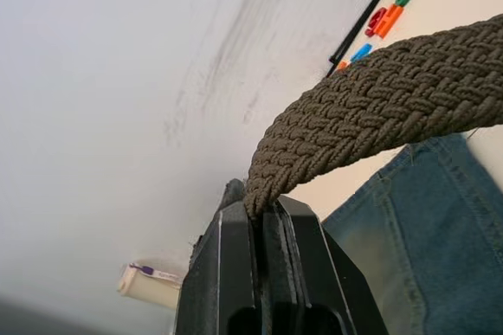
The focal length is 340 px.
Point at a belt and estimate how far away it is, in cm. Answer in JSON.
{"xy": [374, 96], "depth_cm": 7.1}
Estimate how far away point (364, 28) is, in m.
0.560
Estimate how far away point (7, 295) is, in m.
0.934
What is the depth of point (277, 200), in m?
0.083
